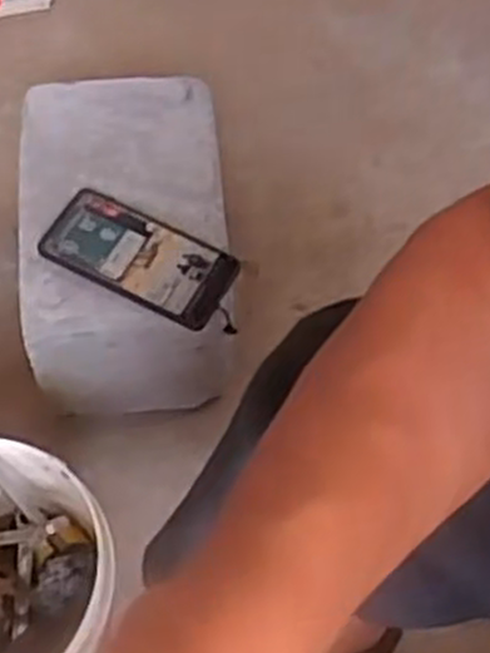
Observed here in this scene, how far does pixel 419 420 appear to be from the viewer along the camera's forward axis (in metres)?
0.295

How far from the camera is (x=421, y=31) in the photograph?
1145 millimetres

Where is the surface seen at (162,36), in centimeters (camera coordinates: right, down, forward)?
(-10.1, -35.5, 114.8)

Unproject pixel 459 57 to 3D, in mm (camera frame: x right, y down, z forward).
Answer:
(258, -324, 1115)

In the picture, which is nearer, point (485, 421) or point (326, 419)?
point (326, 419)

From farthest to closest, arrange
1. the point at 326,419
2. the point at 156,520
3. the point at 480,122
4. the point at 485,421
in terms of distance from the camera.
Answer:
the point at 480,122, the point at 156,520, the point at 485,421, the point at 326,419

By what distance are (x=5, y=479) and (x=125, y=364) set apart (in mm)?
149

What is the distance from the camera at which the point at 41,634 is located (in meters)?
0.677

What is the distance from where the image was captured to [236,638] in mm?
228

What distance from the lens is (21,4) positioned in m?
1.145

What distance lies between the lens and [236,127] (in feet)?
3.524

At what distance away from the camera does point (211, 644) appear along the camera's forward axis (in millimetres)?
225

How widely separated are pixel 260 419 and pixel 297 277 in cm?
53.7

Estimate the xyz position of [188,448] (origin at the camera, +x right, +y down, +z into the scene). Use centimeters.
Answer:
(-5.4, 11.8, 90.3)

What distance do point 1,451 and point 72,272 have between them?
0.537ft

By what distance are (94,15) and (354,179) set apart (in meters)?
0.395

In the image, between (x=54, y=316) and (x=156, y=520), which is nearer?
(x=54, y=316)

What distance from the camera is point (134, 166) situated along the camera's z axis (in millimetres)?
851

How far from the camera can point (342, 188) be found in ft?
3.388

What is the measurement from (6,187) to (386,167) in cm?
42.6

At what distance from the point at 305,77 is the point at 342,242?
0.797ft

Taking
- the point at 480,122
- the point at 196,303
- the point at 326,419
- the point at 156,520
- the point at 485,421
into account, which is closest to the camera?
the point at 326,419
